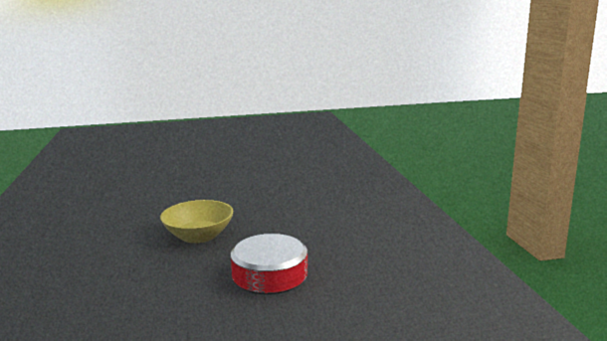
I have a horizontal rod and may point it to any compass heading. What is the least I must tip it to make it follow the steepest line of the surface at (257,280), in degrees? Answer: 90°
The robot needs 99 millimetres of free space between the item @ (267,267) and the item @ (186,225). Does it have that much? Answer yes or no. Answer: no
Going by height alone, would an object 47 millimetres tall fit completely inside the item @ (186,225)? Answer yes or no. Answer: no
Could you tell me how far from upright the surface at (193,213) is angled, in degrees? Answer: 37°
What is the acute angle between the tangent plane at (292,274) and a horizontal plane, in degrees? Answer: 90°
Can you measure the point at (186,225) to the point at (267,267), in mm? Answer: 209 millimetres
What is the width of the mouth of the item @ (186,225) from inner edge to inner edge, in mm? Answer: 90 millimetres
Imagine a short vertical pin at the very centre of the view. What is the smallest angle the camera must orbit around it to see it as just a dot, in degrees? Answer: 71°
